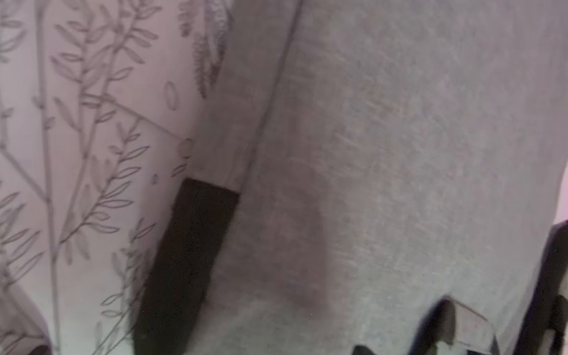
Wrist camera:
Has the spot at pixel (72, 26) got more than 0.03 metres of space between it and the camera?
yes
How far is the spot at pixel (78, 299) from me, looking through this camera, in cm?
Somewhere near 9.0 centimetres.
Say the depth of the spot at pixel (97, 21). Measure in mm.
Its depth is about 80 millimetres.
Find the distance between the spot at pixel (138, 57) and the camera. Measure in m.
It's roughly 0.090 metres from the lens.
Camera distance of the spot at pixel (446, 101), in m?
Close to 0.136 metres.
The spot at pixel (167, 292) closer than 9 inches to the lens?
yes
